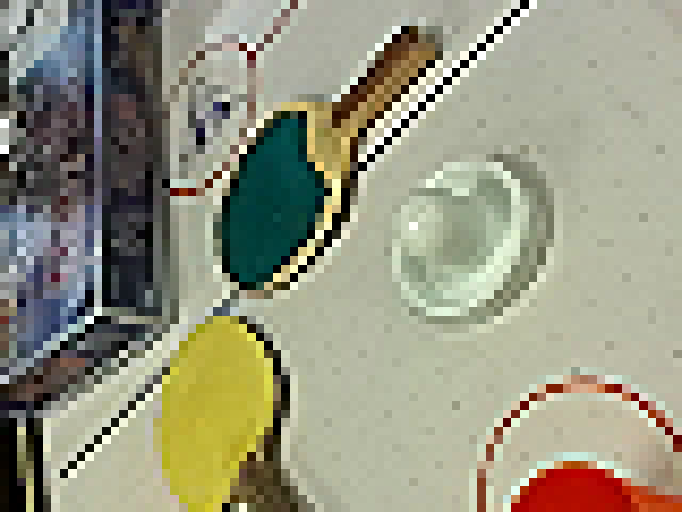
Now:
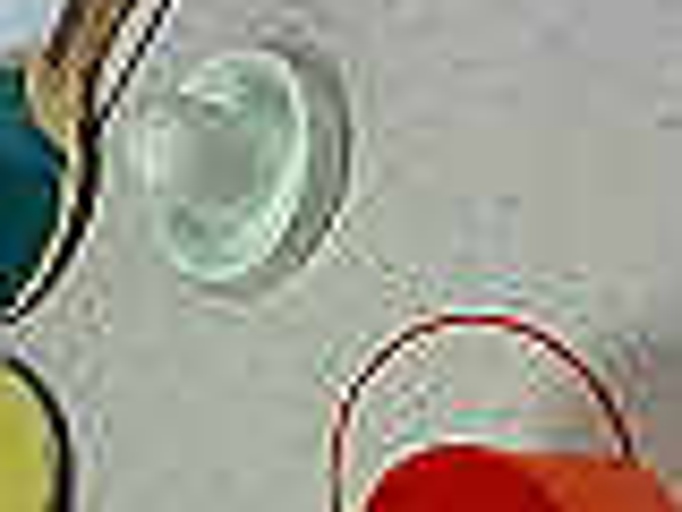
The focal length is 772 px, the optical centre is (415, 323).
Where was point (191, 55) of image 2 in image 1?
[442, 143]
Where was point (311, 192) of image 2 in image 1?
[514, 272]
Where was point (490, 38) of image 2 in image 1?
[664, 201]
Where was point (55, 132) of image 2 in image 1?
[326, 171]
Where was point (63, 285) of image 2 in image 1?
[304, 280]
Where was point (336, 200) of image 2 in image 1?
[529, 279]
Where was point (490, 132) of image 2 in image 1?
[649, 265]
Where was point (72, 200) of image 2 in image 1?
[328, 221]
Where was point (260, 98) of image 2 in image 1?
[487, 190]
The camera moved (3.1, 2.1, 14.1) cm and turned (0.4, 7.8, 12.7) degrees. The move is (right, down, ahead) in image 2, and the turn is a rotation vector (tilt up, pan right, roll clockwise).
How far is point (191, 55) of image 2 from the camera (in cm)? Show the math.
In image 1: (442, 143)
Lens distortion: small
With the camera's turn undone = (442, 143) rotated by (-0.4, -7.8, -12.7) degrees = (297, 157)
Shift in x = 297 − 191 = 106 px
Pixels from centre = 297 − 415 = -118 px
Depth = (focal length × move right − pixels from centre × move ahead) ÷ shift = (772 × 3.1 − (-118) × 14.1) ÷ 106 = (2393.2 − (-1663.8)) ÷ 106 = 4057 ÷ 106 = 38.3 cm
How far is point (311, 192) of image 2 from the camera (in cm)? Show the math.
In image 1: (514, 272)
Lens distortion: small
With the camera's turn undone = (514, 272) rotated by (-0.4, -7.8, -12.7) degrees = (396, 269)
Shift in x = 396 − 311 = 85 px
Pixels from centre = 396 − 415 = -19 px
Depth = (focal length × move right − pixels from centre × move ahead) ÷ shift = (772 × 3.1 − (-19) × 14.1) ÷ 85 = (2393.2 − (-267.9)) ÷ 85 = 2661.1 ÷ 85 = 31.3 cm
